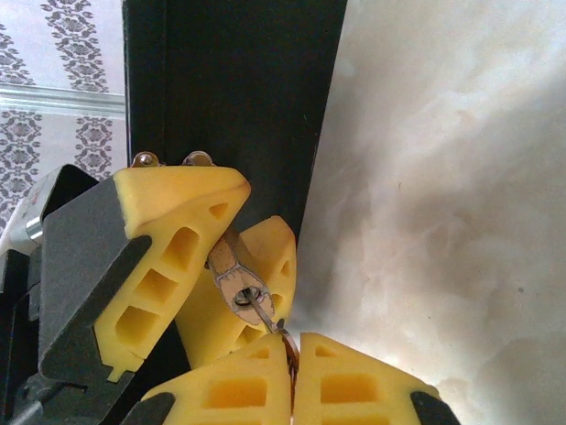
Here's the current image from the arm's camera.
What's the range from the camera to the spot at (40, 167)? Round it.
Around 29 inches.
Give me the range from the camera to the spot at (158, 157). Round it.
Around 6 inches.
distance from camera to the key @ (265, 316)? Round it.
Around 5 inches.
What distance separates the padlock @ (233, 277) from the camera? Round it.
Around 4 inches.
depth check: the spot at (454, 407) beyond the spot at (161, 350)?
No.
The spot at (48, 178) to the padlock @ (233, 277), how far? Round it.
Around 5 inches.
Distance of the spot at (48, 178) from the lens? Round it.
Around 7 inches.
